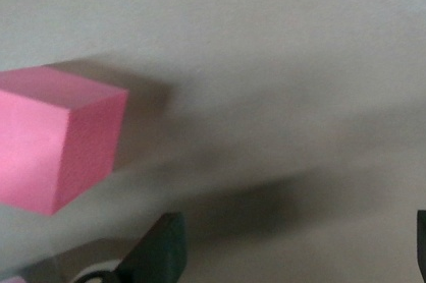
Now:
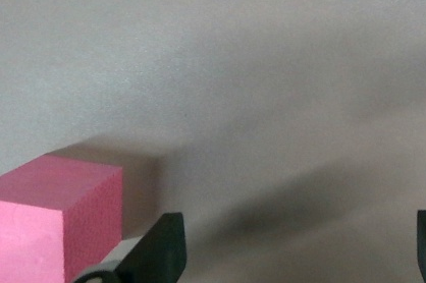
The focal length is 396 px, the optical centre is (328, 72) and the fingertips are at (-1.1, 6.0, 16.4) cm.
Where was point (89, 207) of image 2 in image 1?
[92, 120]
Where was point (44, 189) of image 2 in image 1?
[47, 91]
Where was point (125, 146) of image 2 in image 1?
[135, 67]
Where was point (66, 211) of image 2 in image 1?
[73, 112]
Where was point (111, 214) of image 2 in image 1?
[110, 137]
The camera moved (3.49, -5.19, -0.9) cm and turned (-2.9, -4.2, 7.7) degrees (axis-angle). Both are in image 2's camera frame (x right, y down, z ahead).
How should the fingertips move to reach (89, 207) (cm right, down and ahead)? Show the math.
Match in image 1: (92, 120)
Lens distortion: small
Without the rotation = (92, 120) rotated by (2.9, 4.2, -7.7) degrees = (138, 126)
Parallax in y = 126 − 207 = -81 px
Pixels from centre = 126 − 72 = 54 px
Depth = (focal length × move down − pixels from centre × move ahead) / parallax = (396 × (-5.19) − 54 × (-0.9)) / (-81) = (-2055.24 − (-48.6)) / (-81) = -2006.64 / (-81) = 24.8 cm
Right of the camera ≈ -15.2 cm
Down from the camera ≈ 8.6 cm
Offset = (right, down, depth) − fingertips = (-15.2, 8.6, 24.8) − (-1.1, 6.0, 16.4) = (-14.1, 2.6, 8.4) cm
Between the fingers? no
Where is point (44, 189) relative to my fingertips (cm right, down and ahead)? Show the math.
Match in image 1: (47, 91)
Lens distortion: small
Without the rotation = (47, 91) rotated by (2.9, 4.2, -7.7) degrees = (93, 104)
Parallax in y = 104 − 189 = -85 px
Pixels from centre = 104 − 72 = 32 px
Depth = (focal length × move down − pixels from centre × move ahead) / parallax = (396 × (-5.19) − 32 × (-0.9)) / (-85) = (-2055.24 − (-28.8)) / (-85) = -2026.44 / (-85) = 23.8 cm
Right of the camera ≈ -17.3 cm
Down from the camera ≈ 7.2 cm
Offset = (right, down, depth) − fingertips = (-17.3, 7.2, 23.8) − (-1.1, 6.0, 16.4) = (-16.2, 1.2, 7.4) cm
Between the fingers? no
